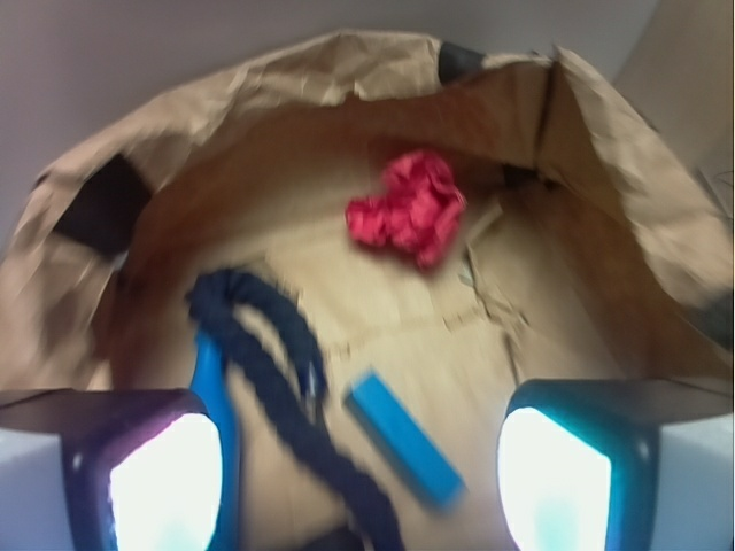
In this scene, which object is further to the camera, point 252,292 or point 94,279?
point 252,292

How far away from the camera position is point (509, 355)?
20.0 centimetres

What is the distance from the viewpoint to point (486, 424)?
18.6 centimetres

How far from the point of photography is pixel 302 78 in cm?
15.9

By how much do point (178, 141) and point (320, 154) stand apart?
84 millimetres

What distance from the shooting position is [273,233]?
0.740ft

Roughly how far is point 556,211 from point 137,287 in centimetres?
24.4

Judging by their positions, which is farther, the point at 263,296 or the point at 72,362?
the point at 263,296

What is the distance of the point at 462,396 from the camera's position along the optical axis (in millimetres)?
192

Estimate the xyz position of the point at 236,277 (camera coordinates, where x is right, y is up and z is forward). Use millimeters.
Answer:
(-60, 2, 200)

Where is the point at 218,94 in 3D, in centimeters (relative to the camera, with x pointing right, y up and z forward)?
(-5.2, 7.4, 14.8)

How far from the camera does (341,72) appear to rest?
16.3 centimetres

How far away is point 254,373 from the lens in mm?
179

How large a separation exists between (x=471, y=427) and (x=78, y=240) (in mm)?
189

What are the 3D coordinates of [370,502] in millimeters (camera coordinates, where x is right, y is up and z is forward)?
(10, -99, 166)

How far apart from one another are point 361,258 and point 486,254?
73 millimetres

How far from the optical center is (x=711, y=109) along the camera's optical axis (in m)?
0.174

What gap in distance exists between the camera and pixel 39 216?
11.9 centimetres

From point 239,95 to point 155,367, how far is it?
14.2cm

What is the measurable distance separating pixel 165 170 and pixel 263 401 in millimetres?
110
